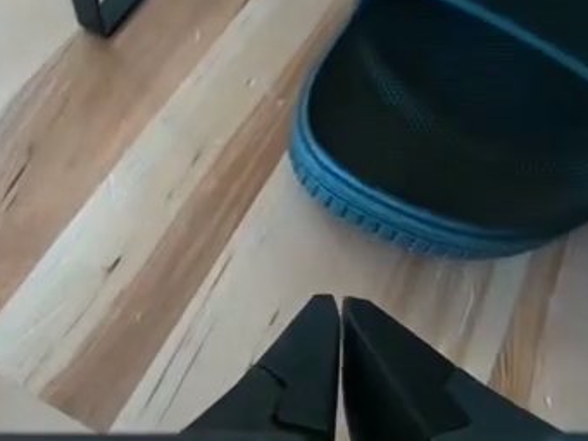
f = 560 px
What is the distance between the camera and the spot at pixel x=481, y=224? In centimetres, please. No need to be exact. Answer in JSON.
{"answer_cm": 15}

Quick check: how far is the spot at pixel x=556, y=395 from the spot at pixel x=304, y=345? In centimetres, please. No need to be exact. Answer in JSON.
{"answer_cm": 12}

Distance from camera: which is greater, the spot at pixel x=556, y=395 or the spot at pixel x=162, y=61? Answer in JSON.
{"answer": "spot at pixel x=162, y=61"}

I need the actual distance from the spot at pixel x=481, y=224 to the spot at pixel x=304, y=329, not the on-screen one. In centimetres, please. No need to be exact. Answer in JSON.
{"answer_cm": 9}

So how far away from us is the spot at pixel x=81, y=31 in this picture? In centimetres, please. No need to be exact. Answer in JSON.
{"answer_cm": 20}

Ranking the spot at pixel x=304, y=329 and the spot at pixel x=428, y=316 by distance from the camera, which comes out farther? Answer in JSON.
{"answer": "spot at pixel x=428, y=316"}

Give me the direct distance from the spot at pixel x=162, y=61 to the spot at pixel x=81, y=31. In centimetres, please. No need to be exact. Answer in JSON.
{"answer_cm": 3}

